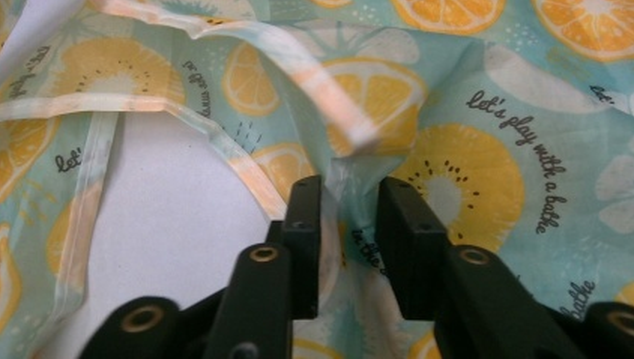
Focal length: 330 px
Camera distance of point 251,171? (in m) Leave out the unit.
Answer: 0.136
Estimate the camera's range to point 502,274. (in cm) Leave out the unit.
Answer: 6.2
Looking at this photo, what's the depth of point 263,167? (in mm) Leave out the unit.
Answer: 136
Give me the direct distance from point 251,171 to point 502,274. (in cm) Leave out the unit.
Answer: 9.9
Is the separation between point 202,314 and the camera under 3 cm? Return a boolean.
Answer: False
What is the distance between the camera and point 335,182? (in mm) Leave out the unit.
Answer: 100
